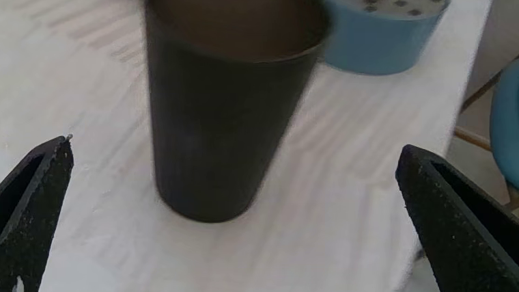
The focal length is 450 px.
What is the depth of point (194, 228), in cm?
23.9
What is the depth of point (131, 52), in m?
0.34
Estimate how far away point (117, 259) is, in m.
0.22
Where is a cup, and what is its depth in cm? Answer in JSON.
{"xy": [237, 22], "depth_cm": 20.5}
